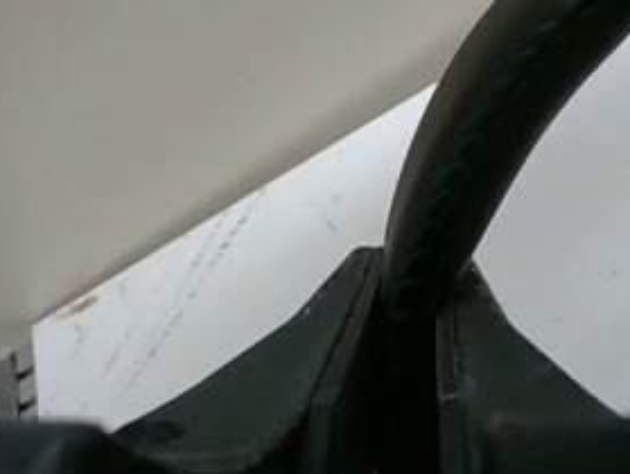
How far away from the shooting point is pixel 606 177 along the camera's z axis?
0.548m

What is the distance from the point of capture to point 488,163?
0.361 feet

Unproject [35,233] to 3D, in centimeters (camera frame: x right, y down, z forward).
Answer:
(-20.7, -0.4, 70.6)

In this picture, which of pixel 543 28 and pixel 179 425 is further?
pixel 543 28

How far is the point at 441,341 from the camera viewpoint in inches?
4.05

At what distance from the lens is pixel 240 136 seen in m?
0.673

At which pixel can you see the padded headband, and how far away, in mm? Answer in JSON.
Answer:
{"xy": [488, 107], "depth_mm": 108}

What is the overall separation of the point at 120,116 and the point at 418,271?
53.9 centimetres

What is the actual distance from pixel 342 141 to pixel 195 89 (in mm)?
121

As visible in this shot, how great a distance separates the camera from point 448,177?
0.364 feet

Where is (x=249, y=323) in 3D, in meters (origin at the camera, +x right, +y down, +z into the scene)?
(-0.045, 0.063, 0.668)

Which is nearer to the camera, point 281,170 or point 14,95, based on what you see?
point 14,95

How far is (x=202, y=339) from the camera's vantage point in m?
0.689

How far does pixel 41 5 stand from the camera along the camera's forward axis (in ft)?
1.762

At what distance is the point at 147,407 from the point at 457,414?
640 mm

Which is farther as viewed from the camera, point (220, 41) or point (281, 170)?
point (281, 170)

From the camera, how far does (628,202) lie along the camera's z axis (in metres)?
0.533

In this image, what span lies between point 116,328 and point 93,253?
0.204ft
